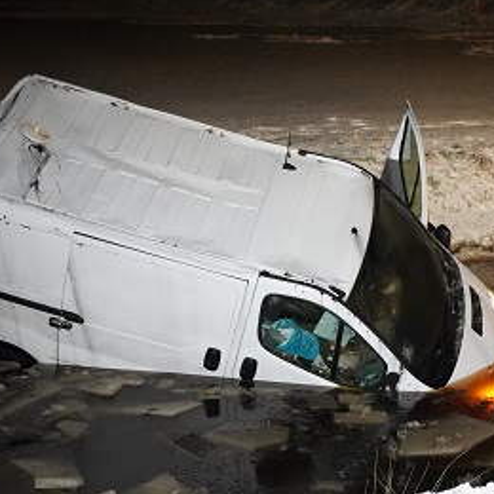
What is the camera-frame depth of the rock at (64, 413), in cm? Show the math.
Edge pixels: (37, 419), (91, 412)
True size across the line of sight ≈ 37.7 cm
Size in the image = √((91 − 37)² + (419 − 412)²) = 54 px
Focal length ≈ 1100 px
Distance = focal length × true size / size in the image = 1100 × 37.7 / 54 = 768.0 cm
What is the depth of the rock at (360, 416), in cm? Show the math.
Edge pixels: (333, 419), (388, 416)
True size across the line of sight ≈ 39.5 cm
Size in the image = √((388 − 333)² + (419 − 416)²) = 55 px
Distance = focal length × true size / size in the image = 1100 × 39.5 / 55 = 790.0 cm
